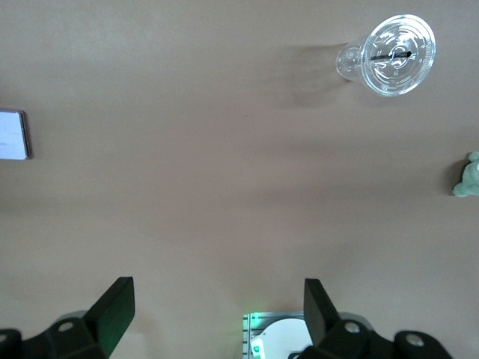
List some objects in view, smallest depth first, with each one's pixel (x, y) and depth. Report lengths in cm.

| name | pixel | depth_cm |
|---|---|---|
| clear glass | [399, 54] | 37.0 |
| smartphone | [14, 145] | 50.2 |

